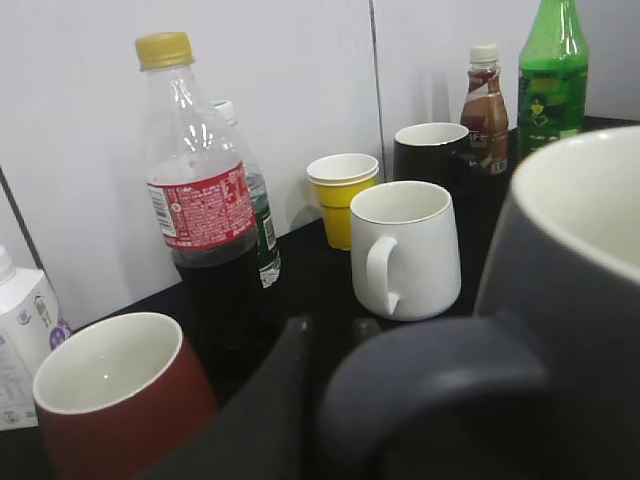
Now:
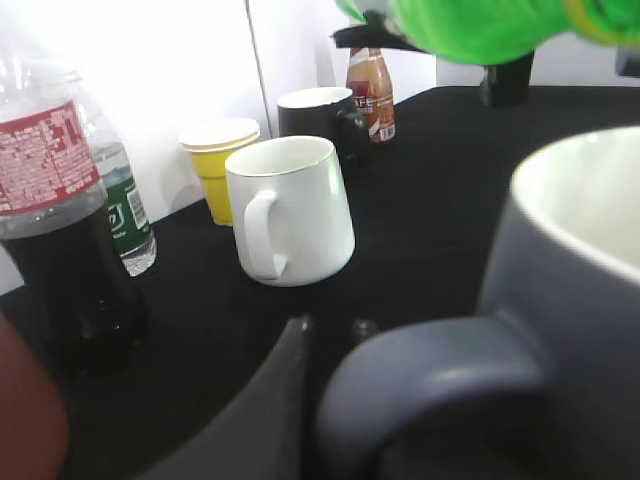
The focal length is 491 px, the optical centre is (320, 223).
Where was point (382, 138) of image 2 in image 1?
[493, 172]
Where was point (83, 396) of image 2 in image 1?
[227, 396]
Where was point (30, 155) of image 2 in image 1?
[211, 206]
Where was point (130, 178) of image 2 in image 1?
[266, 206]
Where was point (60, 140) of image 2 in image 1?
[233, 194]
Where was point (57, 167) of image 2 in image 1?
[228, 215]
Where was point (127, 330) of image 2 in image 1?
[263, 345]
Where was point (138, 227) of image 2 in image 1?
[269, 248]
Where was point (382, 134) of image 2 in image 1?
[493, 168]
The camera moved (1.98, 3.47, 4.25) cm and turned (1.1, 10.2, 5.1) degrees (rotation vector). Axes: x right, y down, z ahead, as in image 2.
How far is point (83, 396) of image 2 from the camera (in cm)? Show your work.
In image 1: (227, 396)
Lens distortion: small
With the camera's turn undone = (227, 396) rotated by (-1.1, -10.2, -5.1) degrees = (149, 428)
Disparity in x = 149 - 83 = 66 px
Pixels from centre = 149 - 320 = -171 px
Depth = (focal length * move right - pixels from centre * move ahead) / disparity = (491 * 1.98 - (-171) * 4.25) / 66 = (972.18 - (-726.75)) / 66 = 1698.93 / 66 = 25.7 cm
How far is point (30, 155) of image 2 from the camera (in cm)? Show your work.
In image 1: (211, 206)
Lens distortion: small
With the camera's turn undone = (211, 206) rotated by (-1.1, -10.2, -5.1) degrees = (114, 229)
Disparity in x = 114 - 30 = 84 px
Pixels from centre = 114 - 320 = -206 px
Depth = (focal length * move right - pixels from centre * move ahead) / disparity = (491 * 1.98 - (-206) * 4.25) / 84 = (972.18 - (-875.5)) / 84 = 1847.68 / 84 = 22.0 cm
